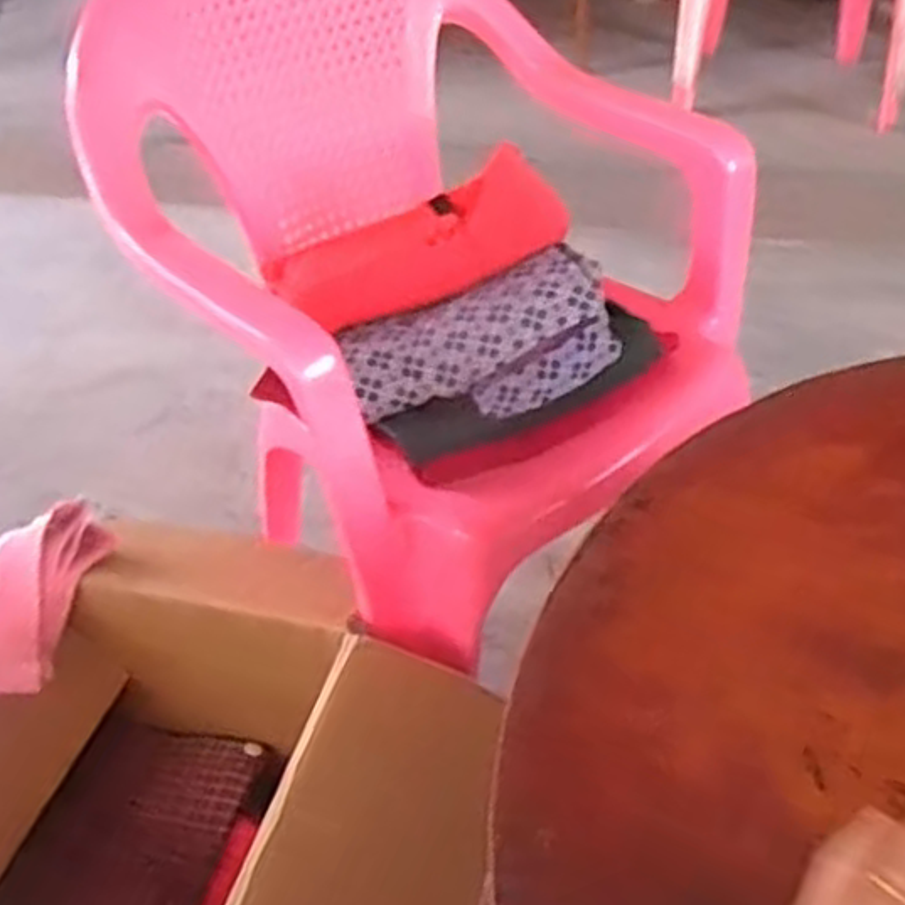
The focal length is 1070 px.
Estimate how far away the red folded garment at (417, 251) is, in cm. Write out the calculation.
Edge pixels: (302, 313), (549, 185)
Physical span: about 24.9 cm
Apparent span = sqrt((549 - 302)^2 + (313 - 185)^2) = 278 px
Depth = focal length * physical span / apparent span = 1070 * 24.9 / 278 = 95.8 cm
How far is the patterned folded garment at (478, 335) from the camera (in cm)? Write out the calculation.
Edge pixels: (358, 402), (605, 303)
Physical span: about 22.4 cm
Apparent span = sqrt((605 - 358)^2 + (402 - 303)^2) = 266 px
Depth = focal length * physical span / apparent span = 1070 * 22.4 / 266 = 90.1 cm
